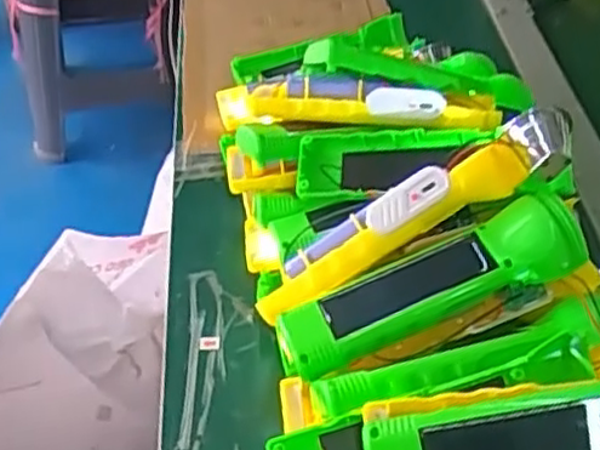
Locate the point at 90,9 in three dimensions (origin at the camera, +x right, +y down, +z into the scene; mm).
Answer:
(-516, -531, 2039)

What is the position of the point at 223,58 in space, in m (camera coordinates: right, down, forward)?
(-0.074, -0.162, 0.804)

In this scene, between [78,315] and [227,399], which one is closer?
[227,399]

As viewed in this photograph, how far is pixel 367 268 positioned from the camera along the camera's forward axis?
0.448 m

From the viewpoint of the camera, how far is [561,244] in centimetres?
42.6

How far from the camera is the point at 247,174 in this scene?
1.814ft

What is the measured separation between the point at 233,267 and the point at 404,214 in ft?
0.504

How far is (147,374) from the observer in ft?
2.692

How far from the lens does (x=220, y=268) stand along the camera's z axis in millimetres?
550

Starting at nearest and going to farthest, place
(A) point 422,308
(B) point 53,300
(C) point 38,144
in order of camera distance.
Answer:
1. (A) point 422,308
2. (B) point 53,300
3. (C) point 38,144

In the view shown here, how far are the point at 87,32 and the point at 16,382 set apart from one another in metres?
1.471

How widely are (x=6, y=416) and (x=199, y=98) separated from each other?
17.10 inches

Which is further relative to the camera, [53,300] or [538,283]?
[53,300]

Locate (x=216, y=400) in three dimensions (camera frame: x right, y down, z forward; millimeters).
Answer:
(-49, 103, 481)

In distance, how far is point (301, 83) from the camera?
539 mm

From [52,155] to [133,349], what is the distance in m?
1.240

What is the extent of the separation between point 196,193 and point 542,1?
43.9cm

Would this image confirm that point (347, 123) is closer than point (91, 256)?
Yes

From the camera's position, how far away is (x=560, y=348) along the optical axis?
386 millimetres

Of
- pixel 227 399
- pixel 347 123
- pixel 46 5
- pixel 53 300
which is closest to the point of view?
pixel 227 399

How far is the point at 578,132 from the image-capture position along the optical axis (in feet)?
2.017

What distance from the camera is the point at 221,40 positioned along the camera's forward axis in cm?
79.5

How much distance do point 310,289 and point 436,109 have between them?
0.158 meters
